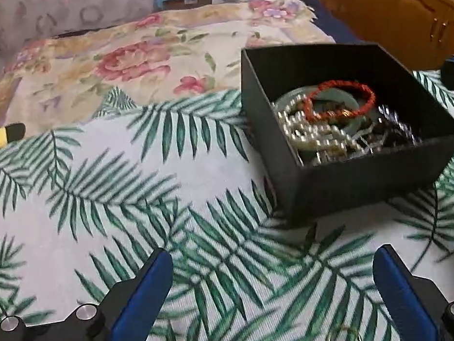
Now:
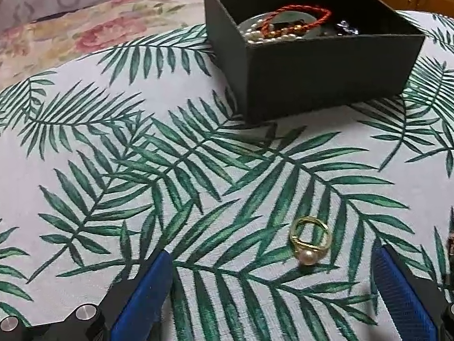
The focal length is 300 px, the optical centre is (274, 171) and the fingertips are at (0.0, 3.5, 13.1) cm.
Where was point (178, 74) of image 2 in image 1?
[214, 154]
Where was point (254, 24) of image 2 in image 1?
[293, 100]
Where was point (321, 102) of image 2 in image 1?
[360, 200]
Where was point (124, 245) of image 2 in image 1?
out of view
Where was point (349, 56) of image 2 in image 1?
[390, 164]
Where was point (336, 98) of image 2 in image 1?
[375, 194]
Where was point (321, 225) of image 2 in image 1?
[353, 332]
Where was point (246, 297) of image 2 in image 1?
out of view
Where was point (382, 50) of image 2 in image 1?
[425, 155]
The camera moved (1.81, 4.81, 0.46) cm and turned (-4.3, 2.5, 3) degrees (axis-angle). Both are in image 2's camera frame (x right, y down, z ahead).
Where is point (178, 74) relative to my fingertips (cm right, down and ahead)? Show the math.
In image 1: (214, 154)
Lens distortion: too large to triangulate
Depth by eye ≈ 21.2 cm
Right of the camera ≈ -7.3 cm
Down from the camera ≈ -7.4 cm
From the fingertips = (right, down, depth) - fingertips = (-7.3, -7.4, 21.2) - (0.0, 3.5, 13.1) = (-7.3, -10.9, 8.1) cm
Between the fingers? no
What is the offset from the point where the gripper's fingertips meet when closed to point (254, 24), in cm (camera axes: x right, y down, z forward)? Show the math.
In image 1: (293, 100)
Lens distortion: too large to triangulate
Depth by eye ≈ 23.0 cm
Right of the camera ≈ -1.7 cm
Down from the camera ≈ -12.3 cm
From the fingertips = (right, down, depth) - fingertips = (-1.7, -12.3, 23.0) - (0.0, 3.5, 13.1) = (-1.7, -15.8, 9.9) cm
Between the fingers? no
